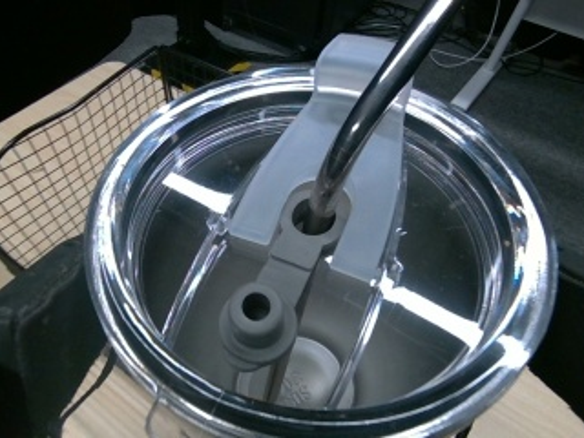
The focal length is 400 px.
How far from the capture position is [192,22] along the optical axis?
1519mm

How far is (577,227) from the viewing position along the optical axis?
1.305 m

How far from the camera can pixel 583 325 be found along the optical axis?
2.79 inches

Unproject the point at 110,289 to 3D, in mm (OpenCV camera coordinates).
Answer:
(-32, 12, 68)

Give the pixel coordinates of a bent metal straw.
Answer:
(375, 101)

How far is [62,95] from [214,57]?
123.0 cm

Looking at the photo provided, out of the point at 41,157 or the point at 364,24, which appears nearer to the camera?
the point at 41,157

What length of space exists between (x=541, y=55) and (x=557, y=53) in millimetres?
61

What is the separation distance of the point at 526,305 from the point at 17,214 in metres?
0.481

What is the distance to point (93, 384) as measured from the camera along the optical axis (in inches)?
12.43

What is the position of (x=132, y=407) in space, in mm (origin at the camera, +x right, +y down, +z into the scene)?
(-129, 152, 311)

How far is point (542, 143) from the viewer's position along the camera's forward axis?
1.537 meters

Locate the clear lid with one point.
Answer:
(320, 265)

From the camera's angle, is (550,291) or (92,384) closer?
(550,291)

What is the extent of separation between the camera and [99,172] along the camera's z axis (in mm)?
456

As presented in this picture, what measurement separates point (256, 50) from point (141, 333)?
1833 mm

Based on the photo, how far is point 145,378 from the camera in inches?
2.39

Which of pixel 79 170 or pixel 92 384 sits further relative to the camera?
pixel 79 170

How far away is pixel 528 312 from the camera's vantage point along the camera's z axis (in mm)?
70
